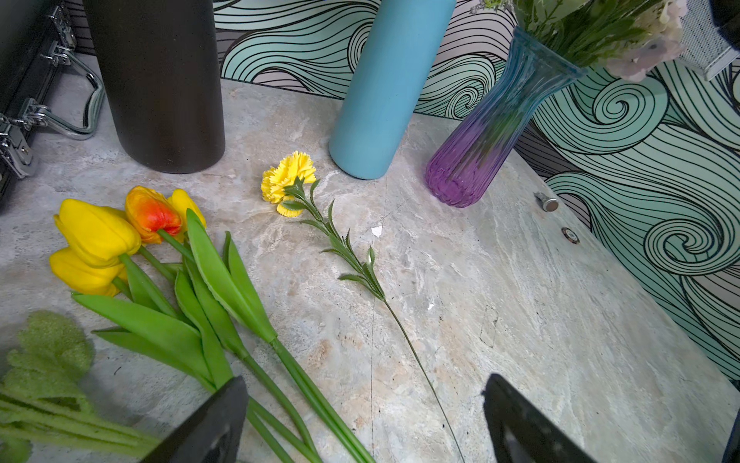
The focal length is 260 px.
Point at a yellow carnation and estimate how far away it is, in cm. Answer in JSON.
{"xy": [288, 176], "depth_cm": 29.4}
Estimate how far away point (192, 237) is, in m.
0.203
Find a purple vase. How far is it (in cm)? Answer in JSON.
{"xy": [471, 159], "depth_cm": 39.6}
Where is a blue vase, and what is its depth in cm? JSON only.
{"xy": [384, 88], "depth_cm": 30.7}
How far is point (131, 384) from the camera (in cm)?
18.2
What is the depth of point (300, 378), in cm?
21.1
